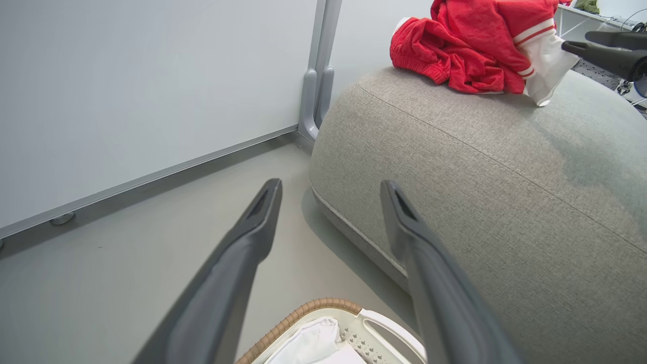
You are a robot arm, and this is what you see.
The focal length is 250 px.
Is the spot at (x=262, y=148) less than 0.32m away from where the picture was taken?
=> no
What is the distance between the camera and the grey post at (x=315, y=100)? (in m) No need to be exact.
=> The camera is 0.72m from the grey post at (x=315, y=100).
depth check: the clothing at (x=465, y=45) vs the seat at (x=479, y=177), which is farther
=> The clothing sits farther back.
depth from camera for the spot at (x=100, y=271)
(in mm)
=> It's roughly 396mm from the lens.
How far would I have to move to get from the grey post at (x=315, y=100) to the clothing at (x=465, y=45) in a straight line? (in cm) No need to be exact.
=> ~45cm
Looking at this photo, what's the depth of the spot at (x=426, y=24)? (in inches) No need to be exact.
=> 13in, roughly.
